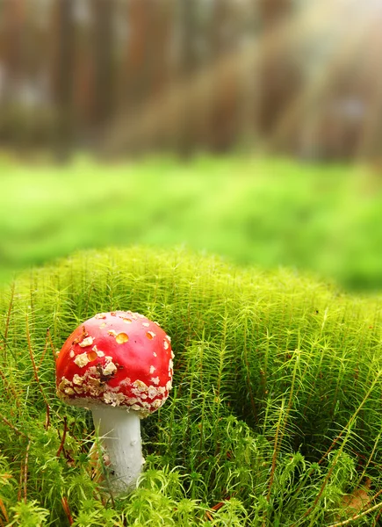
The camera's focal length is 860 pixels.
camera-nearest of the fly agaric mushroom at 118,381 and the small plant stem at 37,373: The fly agaric mushroom.
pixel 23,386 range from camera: 478 millimeters.
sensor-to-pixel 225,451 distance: 453 millimeters.
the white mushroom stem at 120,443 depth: 434 millimeters.
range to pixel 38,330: 512 millimeters.
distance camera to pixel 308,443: 485 millimeters.
